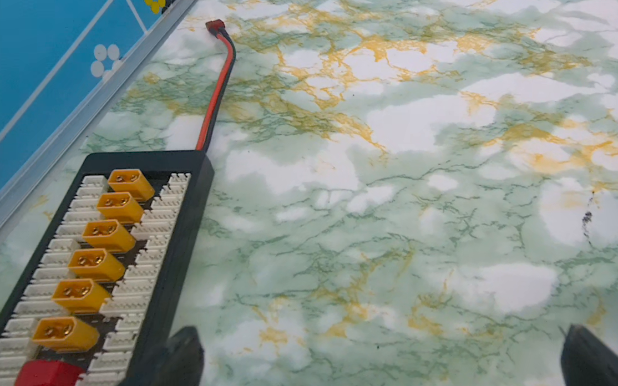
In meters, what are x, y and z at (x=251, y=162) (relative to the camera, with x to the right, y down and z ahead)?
(-0.034, -0.020, 0.249)

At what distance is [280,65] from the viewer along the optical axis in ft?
0.965

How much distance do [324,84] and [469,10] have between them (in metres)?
0.160

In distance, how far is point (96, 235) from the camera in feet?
0.660

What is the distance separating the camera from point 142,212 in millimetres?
219

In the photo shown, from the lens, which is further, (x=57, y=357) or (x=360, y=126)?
(x=360, y=126)

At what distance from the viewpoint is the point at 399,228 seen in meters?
0.211

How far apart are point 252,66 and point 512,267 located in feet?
0.746

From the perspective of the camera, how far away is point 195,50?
1.028ft

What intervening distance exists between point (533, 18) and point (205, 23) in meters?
0.295

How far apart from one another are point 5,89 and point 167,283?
0.694 feet

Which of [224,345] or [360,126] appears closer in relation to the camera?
[224,345]

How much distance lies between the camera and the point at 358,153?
0.791ft

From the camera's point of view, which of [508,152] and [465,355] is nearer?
[465,355]

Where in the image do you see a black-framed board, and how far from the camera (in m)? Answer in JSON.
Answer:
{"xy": [84, 283], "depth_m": 0.192}

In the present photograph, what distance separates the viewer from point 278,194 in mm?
234

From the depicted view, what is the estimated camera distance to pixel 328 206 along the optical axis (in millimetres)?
225

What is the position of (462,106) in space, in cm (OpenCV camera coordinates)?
(11.1, -5.8, 25.0)
